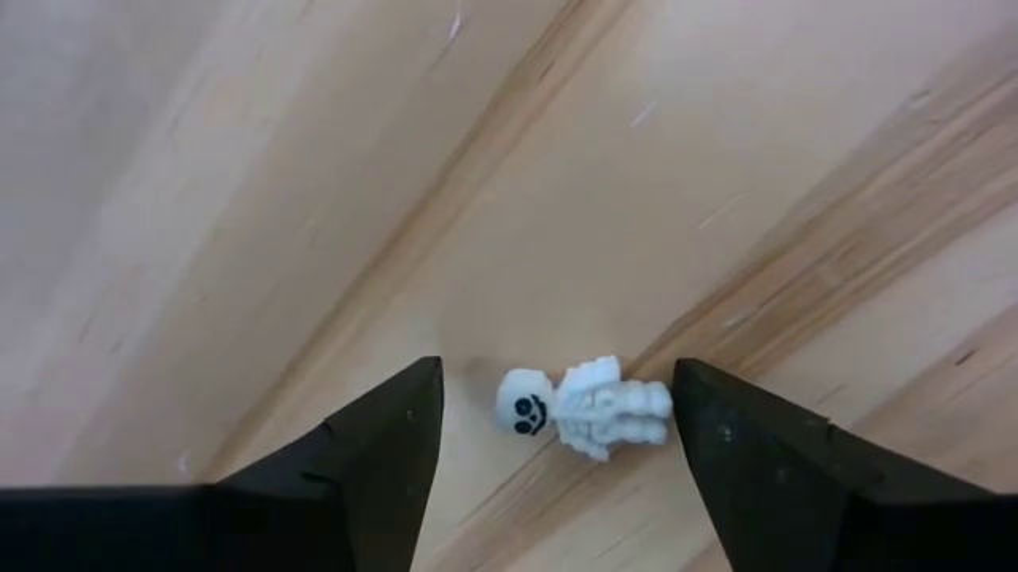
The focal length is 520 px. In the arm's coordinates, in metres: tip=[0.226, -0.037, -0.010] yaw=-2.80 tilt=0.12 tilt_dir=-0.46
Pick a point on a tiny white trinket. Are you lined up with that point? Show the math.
Tiny white trinket: pixel (606, 410)
Going straight down, the gripper lands at: (561, 380)
Offset right in the image ≈ 0.009 m
Offset up in the image ≈ -0.003 m
Image right, in the arm's axes = (cos(yaw), sin(yaw)) = (cos(-2.80), sin(-2.80)) = (-0.942, -0.335)
Image up, in the arm's axes = (-sin(yaw), cos(yaw)) = (0.335, -0.942)
Move = offset right × image right + offset up × image up = 0.009 × (-0.942, -0.335) + (-0.003) × (0.335, -0.942) = (-0.009, 0.000) m
New position = tip + move = (0.226, -0.037) + (-0.009, 0.000) = (0.217, -0.037) m
Distance to move = √((-0.009)² + 0.000²) = 0.009 m
Lined up (within 0.02 m)? 0.009 < 0.02, so yes
